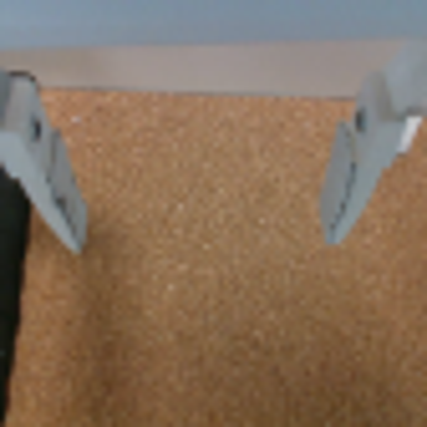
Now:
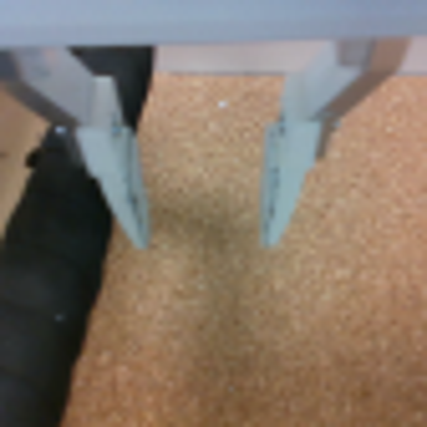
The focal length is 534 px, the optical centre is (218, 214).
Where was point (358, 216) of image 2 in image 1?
[195, 221]
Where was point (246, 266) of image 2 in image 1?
[105, 270]
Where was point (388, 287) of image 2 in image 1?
[218, 278]
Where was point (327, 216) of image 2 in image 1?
[171, 222]
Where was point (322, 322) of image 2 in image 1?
[169, 312]
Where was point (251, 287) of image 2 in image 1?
[110, 288]
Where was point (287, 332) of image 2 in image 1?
[141, 323]
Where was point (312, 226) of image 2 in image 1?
[159, 231]
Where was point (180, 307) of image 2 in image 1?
[49, 311]
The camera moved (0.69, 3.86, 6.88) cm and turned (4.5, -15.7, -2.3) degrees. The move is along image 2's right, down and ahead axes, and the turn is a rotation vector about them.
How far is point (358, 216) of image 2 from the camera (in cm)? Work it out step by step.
Match in image 1: (195, 221)
Lens distortion: small
Corrected for the turn = (195, 221) rotated by (-4.5, 15.7, 2.3) degrees = (343, 266)
Parallax in y = 266 - 216 = 50 px
Pixels from centre = 266 - 214 = 52 px
Depth = (focal length * move down - pixels from centre * move ahead) / parallax = (534 * 3.86 - 52 * 6.88) / 50 = (2061.24 - 357.76) / 50 = 1703.48 / 50 = 34.1 cm
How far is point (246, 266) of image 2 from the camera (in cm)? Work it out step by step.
Match in image 1: (105, 270)
Lens distortion: small
Corrected for the turn = (105, 270) rotated by (-4.5, 15.7, 2.3) degrees = (250, 310)
Parallax in y = 310 - 266 = 44 px
Pixels from centre = 310 - 214 = 96 px
Depth = (focal length * move down - pixels from centre * move ahead) / parallax = (534 * 3.86 - 96 * 6.88) / 44 = (2061.24 - 660.48) / 44 = 1400.76 / 44 = 31.8 cm
